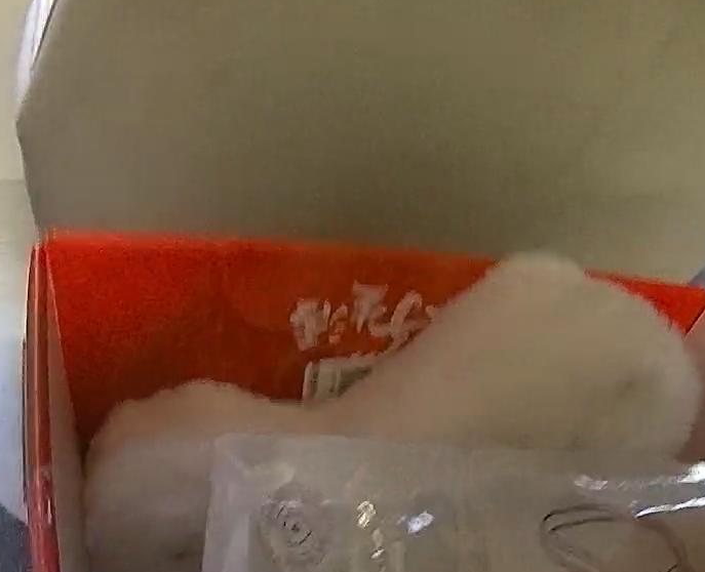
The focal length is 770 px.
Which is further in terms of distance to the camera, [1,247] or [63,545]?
[1,247]

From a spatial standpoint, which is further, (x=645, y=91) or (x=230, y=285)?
(x=645, y=91)

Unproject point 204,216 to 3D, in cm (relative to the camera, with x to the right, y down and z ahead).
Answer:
(-6.9, -3.4, 35.9)

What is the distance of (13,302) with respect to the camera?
123.6cm

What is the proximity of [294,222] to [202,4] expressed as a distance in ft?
0.397

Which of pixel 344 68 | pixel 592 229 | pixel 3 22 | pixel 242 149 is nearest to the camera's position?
pixel 344 68

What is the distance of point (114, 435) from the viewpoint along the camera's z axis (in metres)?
0.249

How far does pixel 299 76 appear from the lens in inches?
11.86

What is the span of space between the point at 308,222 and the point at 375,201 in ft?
0.110

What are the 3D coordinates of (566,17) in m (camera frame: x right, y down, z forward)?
(0.083, -0.108, 0.282)

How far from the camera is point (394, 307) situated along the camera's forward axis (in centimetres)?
29.4

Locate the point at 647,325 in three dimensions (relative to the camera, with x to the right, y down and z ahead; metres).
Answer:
(0.111, 0.012, 0.274)

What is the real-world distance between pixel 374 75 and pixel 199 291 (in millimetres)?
114

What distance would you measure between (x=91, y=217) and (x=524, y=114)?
218mm

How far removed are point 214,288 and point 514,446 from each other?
11.7 centimetres

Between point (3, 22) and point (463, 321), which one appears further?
point (3, 22)

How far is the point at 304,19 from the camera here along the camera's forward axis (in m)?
0.281

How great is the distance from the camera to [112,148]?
1.112 ft

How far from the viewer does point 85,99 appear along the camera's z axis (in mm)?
323

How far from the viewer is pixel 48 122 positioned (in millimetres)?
349

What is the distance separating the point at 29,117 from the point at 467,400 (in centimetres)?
26.0

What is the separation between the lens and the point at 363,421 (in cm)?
26.3

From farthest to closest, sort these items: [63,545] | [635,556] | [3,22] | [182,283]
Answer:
1. [3,22]
2. [182,283]
3. [635,556]
4. [63,545]
